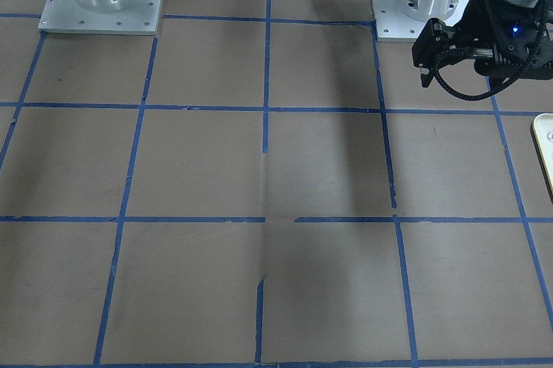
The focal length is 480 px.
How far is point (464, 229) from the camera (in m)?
0.863
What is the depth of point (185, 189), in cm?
87.1
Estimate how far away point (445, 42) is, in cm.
54.4
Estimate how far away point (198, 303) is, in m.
0.775
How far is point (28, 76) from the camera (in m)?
0.984
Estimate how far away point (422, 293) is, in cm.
80.0
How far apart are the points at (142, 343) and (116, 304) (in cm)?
7.6
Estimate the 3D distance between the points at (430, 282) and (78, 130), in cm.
71.2
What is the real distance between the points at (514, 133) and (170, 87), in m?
0.711
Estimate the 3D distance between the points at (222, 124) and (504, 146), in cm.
56.4
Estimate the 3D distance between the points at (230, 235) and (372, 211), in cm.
25.9
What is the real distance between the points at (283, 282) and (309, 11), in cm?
62.7
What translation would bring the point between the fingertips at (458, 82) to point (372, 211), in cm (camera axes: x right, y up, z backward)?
-7.8, -20.1, -24.0
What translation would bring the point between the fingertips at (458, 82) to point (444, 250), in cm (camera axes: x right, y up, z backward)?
4.4, -26.6, -20.9
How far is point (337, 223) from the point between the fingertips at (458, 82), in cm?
34.7
